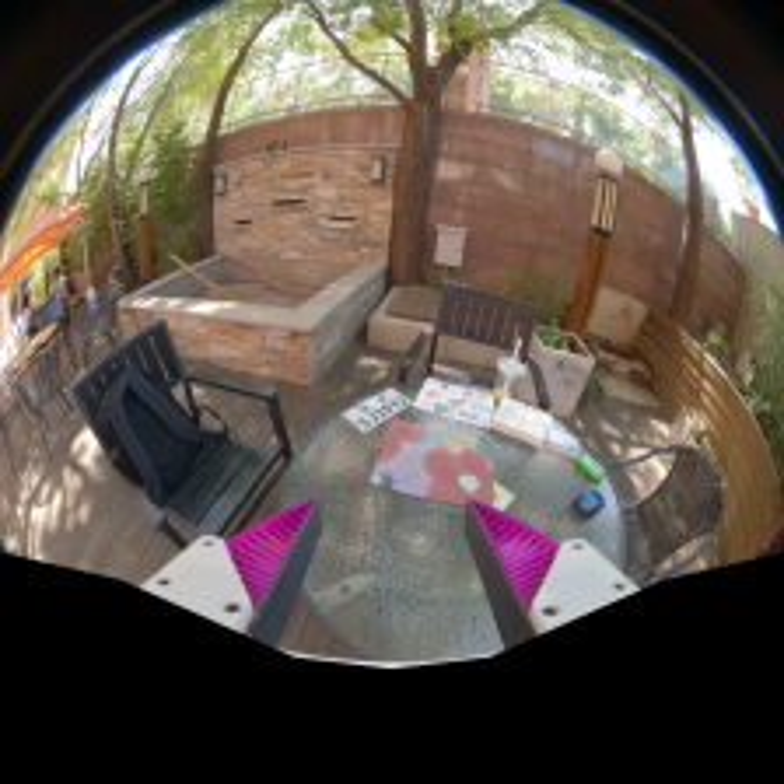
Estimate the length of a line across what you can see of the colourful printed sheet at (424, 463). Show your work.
Actual size ≈ 25.5 cm
Edge pixels: (382, 451), (493, 483)
Size in pixels = √((493 - 382)² + (483 - 451)²) = 116 px
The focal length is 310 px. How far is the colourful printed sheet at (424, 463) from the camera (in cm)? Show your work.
Depth = focal length · actual size / size in pixels = 310 · 25.5 / 116 = 68.1 cm
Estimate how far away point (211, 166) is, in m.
2.662
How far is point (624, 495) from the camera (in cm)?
143.7
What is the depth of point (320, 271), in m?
3.404
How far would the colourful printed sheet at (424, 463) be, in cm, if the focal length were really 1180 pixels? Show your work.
Depth = focal length · actual size / size in pixels = 1180 · 25.5 / 116 = 259.4 cm
